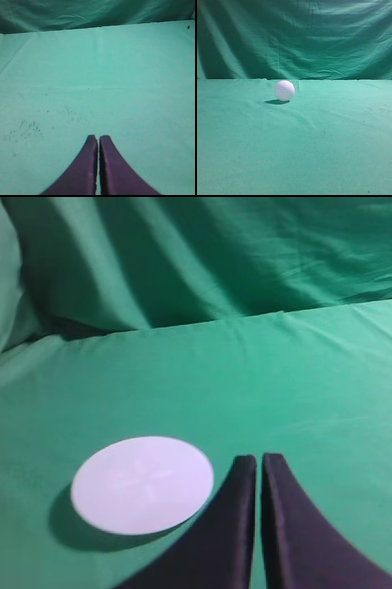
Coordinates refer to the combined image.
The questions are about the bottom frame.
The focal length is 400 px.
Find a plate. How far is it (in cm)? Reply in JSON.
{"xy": [143, 483], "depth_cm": 35.4}
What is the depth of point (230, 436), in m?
0.418
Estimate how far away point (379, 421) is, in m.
0.428
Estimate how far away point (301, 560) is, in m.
0.068
